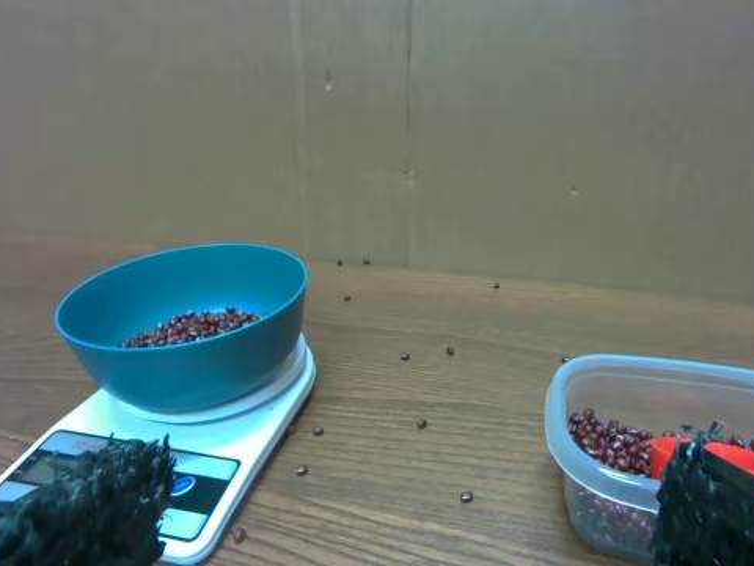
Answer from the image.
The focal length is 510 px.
Input: How far ahead, along the approach direction, is the blue bowl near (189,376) from the gripper fingers?
Output: Around 185 millimeters forward.
Input: Should the TCP slide left or right to align with the scale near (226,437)?
Output: Pretty sure it's left.
Input: teleop check: sideways distance from claw to the blue bowl?
Output: Around 142 millimeters left.
